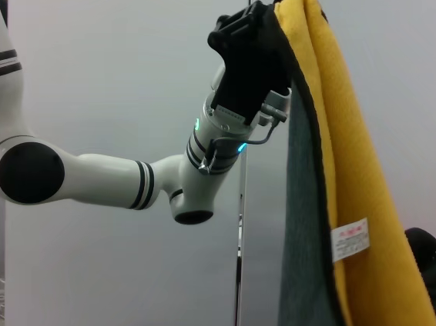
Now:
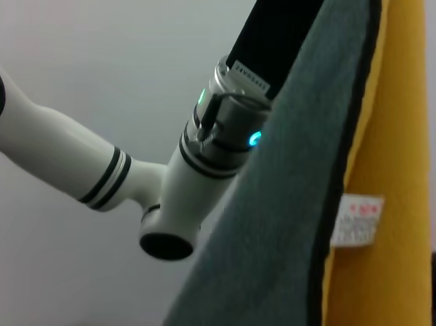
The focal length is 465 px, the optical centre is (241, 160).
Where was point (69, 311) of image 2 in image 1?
[115, 325]
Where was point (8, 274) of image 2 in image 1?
[58, 303]
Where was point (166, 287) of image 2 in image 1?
[192, 292]
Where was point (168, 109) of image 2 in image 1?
[171, 144]
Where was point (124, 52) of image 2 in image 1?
[128, 103]
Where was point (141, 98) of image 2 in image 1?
[148, 138]
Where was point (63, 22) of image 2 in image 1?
[74, 87]
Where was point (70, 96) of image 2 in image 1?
[89, 146]
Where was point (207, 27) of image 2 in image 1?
[193, 72]
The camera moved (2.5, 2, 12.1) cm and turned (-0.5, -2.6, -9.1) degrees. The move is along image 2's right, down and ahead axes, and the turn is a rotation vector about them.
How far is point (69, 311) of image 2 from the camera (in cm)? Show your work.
Same point in image 1: (115, 325)
Lens distortion: small
With the camera's turn undone = (115, 325) rotated by (0.5, 2.6, 9.1) degrees = (114, 298)
Shift in x = 114 - 69 = 45 px
Pixels from centre = 114 - 241 = -127 px
Depth = (focal length * move right - pixels from centre * move ahead) / shift = (465 * 2.5 - (-127) * 12.1) / 45 = (1162.5 - (-1536.7)) / 45 = 2699.2 / 45 = 60.0 cm
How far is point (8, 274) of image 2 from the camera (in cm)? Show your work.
Same point in image 1: (58, 303)
Lens distortion: small
With the camera's turn undone = (58, 303) rotated by (0.5, 2.6, 9.1) degrees = (63, 268)
Shift in x = 63 - 8 = 55 px
Pixels from centre = 63 - 241 = -178 px
Depth = (focal length * move right - pixels from centre * move ahead) / shift = (465 * 2.5 - (-178) * 12.1) / 55 = (1162.5 - (-2153.8)) / 55 = 3316.3 / 55 = 60.3 cm
